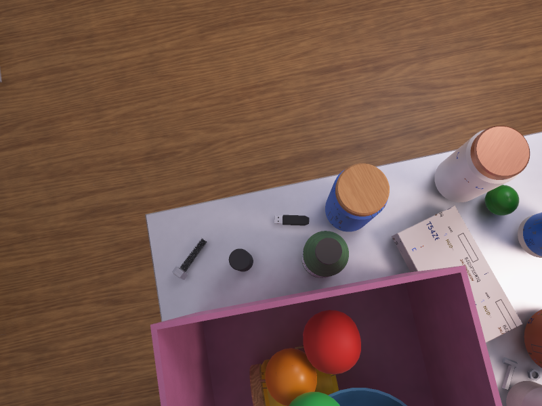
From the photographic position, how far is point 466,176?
55.8 cm

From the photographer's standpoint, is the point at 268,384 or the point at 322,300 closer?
the point at 268,384

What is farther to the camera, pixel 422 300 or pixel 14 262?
pixel 14 262

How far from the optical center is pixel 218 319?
639 mm

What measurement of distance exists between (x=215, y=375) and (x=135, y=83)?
3.791 feet

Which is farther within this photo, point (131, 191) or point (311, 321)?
point (131, 191)

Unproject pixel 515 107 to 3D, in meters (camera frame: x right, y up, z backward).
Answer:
(0.775, 0.303, -1.447)

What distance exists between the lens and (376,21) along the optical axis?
152.1 centimetres

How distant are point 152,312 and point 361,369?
904 mm

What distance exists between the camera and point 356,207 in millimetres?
517

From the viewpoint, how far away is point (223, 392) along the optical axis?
2.038ft

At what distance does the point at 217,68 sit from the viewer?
4.968 ft

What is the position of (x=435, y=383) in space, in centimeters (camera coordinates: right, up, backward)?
(20.9, -22.9, -58.0)

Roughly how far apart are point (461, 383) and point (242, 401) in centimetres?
28.6

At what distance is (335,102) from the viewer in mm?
1475

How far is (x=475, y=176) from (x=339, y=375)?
1.030 feet

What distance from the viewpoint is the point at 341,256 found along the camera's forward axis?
0.538 meters

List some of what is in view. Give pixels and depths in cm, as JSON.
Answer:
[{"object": "jar", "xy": [482, 164], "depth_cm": 51.8}, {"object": "ball", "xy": [502, 200], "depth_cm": 61.5}, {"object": "hex key", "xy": [509, 372], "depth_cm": 60.7}, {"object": "bottle", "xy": [324, 254], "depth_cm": 51.9}]
